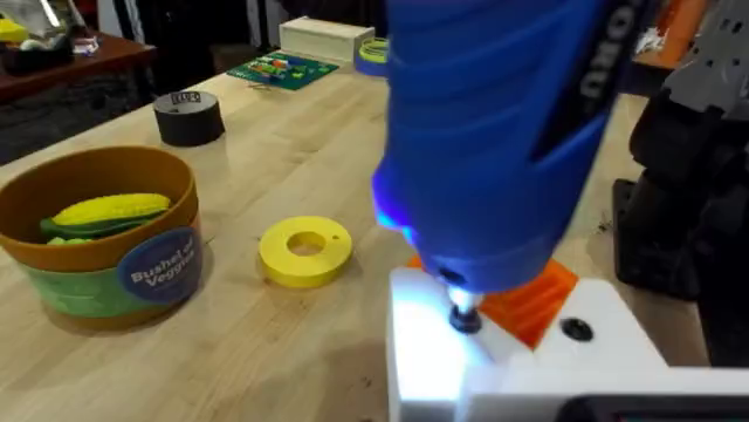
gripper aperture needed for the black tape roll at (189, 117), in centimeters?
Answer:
It's about 8.4 cm across.
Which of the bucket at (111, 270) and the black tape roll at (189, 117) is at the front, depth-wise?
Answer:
Should be the bucket.
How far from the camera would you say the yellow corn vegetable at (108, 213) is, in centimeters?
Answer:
Estimated at 34.3 cm.
